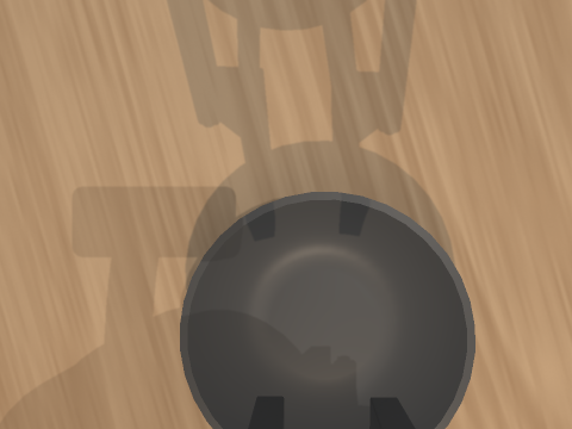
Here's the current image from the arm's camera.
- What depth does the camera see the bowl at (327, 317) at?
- About 20.3 cm
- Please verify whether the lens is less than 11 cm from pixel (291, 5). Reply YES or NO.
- NO
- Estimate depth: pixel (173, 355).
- About 21.1 cm
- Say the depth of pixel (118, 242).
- About 21.2 cm
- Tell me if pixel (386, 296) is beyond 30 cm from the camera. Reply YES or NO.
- NO
